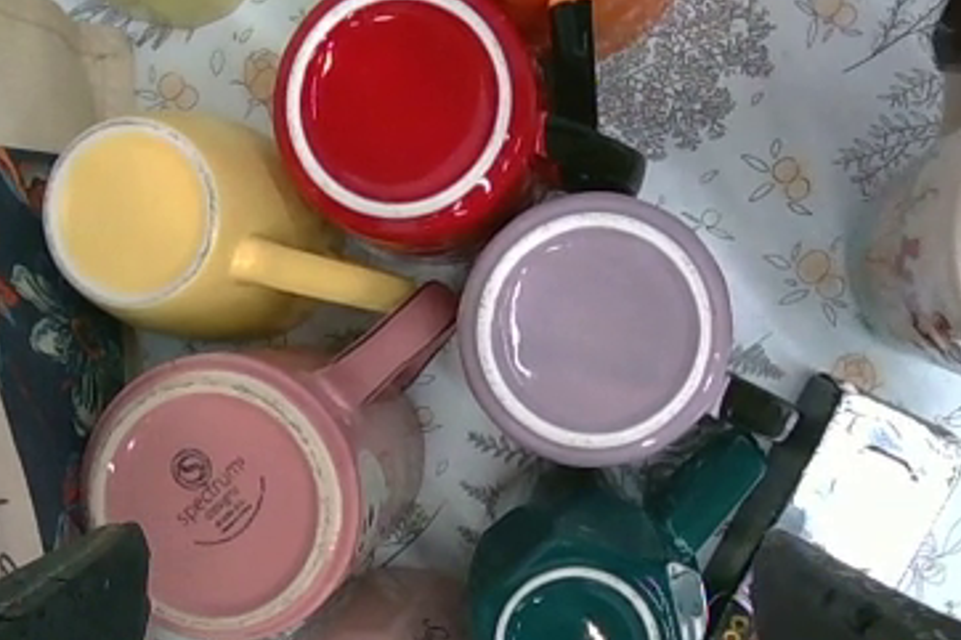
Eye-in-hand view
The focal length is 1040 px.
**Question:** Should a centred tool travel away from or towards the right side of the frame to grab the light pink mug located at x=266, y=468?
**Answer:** Away from.

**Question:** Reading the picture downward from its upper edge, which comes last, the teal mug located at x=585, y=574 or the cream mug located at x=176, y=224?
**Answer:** The teal mug.

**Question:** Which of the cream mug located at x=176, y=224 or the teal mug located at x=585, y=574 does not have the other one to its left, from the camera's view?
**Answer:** The cream mug.

